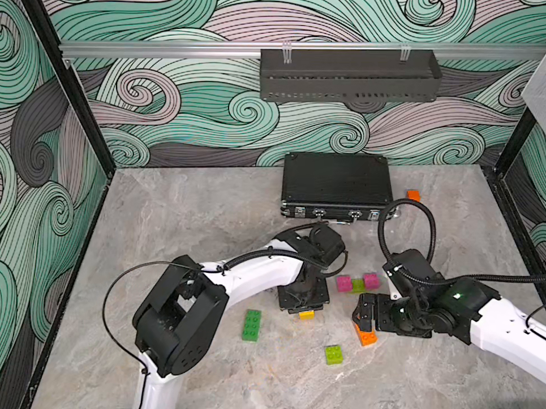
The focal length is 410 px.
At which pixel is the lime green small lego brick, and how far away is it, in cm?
(333, 354), 86.3 cm
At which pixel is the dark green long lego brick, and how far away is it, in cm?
(253, 322), 91.0 cm
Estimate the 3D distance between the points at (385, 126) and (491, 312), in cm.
73.0
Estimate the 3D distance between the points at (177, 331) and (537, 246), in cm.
101.4
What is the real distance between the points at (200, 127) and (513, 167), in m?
0.94
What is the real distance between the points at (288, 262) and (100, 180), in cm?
84.3
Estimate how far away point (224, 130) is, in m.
1.18
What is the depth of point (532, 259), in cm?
108.5
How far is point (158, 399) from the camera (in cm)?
56.8
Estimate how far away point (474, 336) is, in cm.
55.1
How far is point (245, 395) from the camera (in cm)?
83.0
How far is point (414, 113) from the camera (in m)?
1.14
